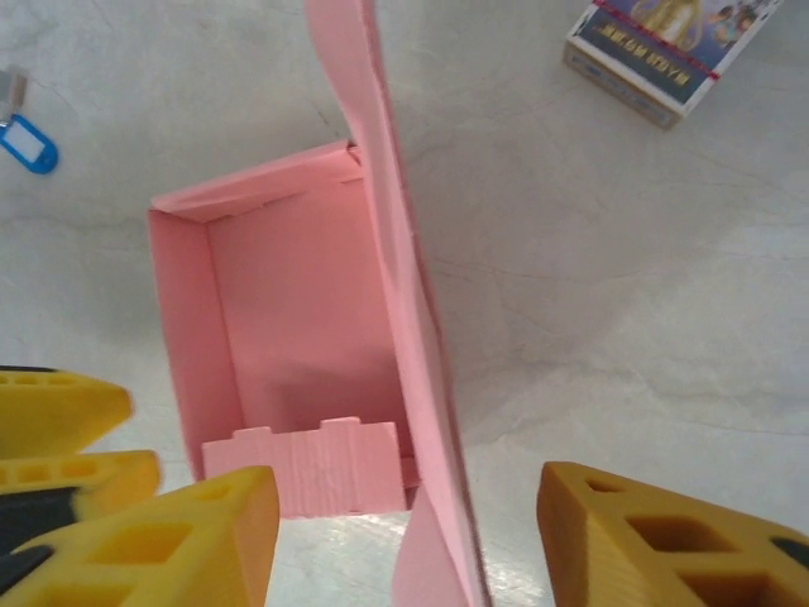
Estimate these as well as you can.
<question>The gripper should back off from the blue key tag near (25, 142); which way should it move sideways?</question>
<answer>right</answer>
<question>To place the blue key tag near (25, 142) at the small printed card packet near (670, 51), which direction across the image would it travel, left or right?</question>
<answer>right</answer>
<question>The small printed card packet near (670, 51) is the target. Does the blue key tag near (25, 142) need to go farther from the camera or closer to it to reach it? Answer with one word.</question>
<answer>closer</answer>
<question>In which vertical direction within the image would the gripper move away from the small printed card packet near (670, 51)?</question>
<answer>down</answer>
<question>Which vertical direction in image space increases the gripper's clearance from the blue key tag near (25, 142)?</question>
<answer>down</answer>
